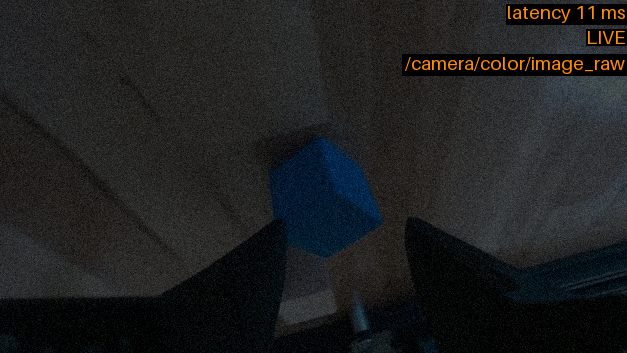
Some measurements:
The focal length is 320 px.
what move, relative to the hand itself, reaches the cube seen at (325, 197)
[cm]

0.9 centimeters to the left, 1.3 centimeters up, 0.1 centimeters back

